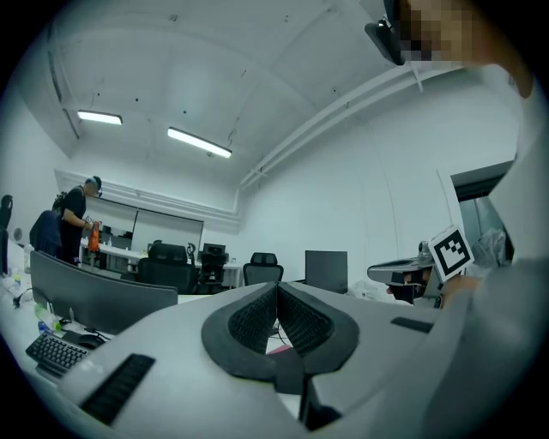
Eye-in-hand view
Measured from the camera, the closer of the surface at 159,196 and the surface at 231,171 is the surface at 159,196.
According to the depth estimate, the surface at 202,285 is 1.9 metres from the camera.
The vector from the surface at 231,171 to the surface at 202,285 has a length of 2.9 metres.
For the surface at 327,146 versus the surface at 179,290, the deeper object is the surface at 327,146.
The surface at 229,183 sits 3.5 metres from the camera.
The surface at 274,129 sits 2.2 metres from the camera.
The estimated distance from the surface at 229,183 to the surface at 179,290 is 3.2 metres.
